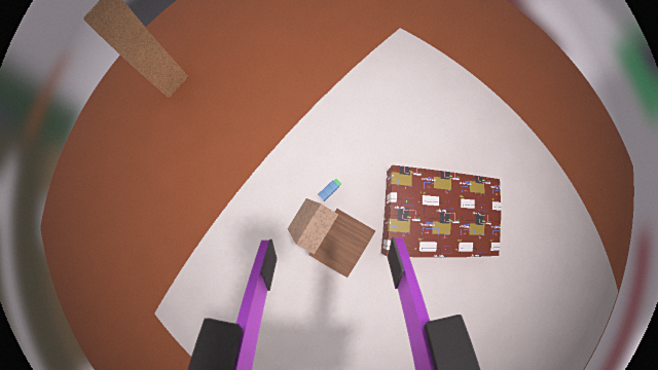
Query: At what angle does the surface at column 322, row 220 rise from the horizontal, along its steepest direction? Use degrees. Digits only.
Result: 24
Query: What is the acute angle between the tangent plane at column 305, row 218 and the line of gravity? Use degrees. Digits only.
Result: 24
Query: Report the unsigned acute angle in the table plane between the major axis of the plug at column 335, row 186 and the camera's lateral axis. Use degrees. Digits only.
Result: 44
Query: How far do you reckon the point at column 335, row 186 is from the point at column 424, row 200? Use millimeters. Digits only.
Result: 161
